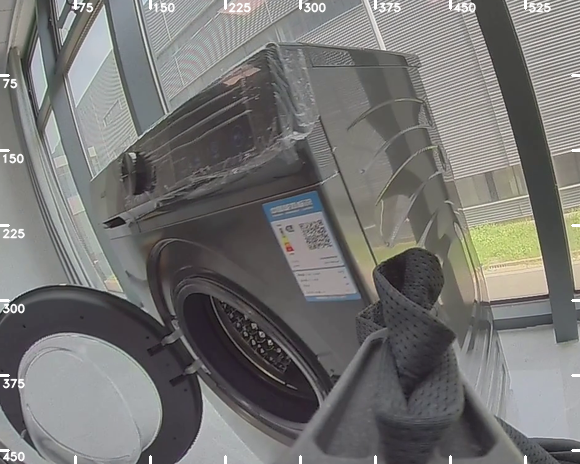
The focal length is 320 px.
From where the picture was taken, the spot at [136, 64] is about 141 cm away.
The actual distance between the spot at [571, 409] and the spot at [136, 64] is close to 203 cm.
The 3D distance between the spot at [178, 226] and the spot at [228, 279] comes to 9 cm.
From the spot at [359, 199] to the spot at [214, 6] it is 126 cm.
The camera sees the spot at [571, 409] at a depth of 51 cm.
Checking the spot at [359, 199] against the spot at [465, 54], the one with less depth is the spot at [359, 199].
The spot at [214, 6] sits 112 cm from the camera.
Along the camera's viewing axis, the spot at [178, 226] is 43 cm out.
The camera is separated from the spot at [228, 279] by 44 cm.
